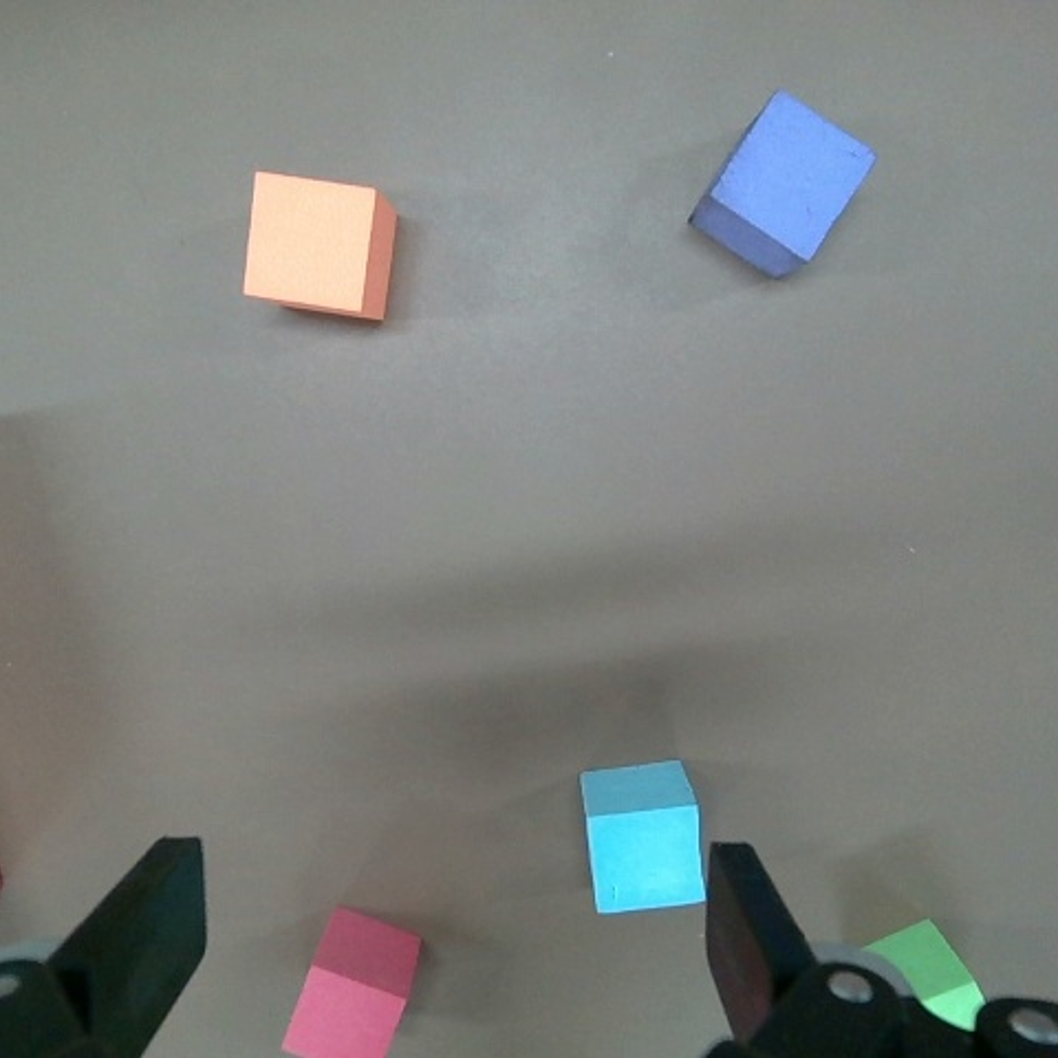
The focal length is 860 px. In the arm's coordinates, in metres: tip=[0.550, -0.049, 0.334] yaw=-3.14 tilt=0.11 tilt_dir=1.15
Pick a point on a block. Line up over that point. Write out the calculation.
Block: pixel (794, 175)
Where the gripper would land: (521, 535)
Offset right in the picture ~ 0.137 m
Offset up in the picture ~ 0.186 m
Picture right, in the arm's axes = (cos(yaw), sin(yaw)) = (cos(-3.14), sin(-3.14)) = (-1.000, -0.002)
Picture up, in the arm's axes = (-sin(yaw), cos(yaw)) = (0.002, -1.000)
Move = offset right * picture right + offset up * picture up = 0.137 * (-1.000, -0.002) + 0.186 * (0.002, -1.000) = (-0.137, -0.186) m
Target = tip + move = (0.550, -0.049) + (-0.137, -0.186) = (0.413, -0.235) m
Distance to move = sqrt((-0.137)**2 + (-0.186)**2) = 0.231 m
Lined up already (within 0.02 m)? 0.231 >= 0.02, so no
